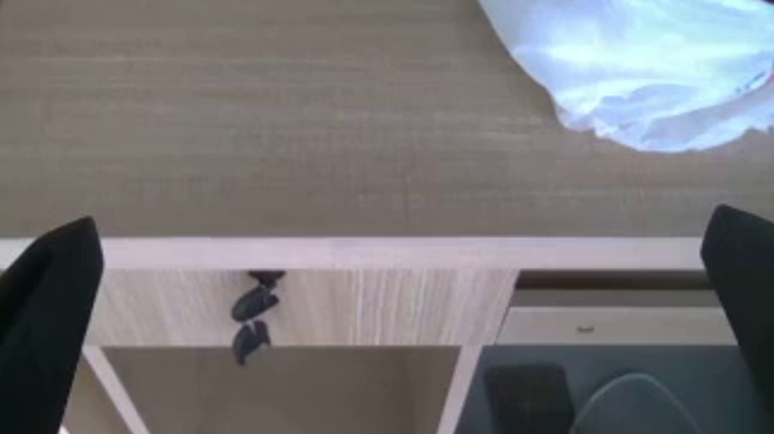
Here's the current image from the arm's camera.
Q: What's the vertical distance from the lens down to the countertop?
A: It's 328 mm up.
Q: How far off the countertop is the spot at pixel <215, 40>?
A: It's 0 mm up.
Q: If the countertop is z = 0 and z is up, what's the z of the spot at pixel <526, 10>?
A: It's 53 mm up.
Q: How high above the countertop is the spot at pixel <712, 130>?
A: It's 32 mm up.
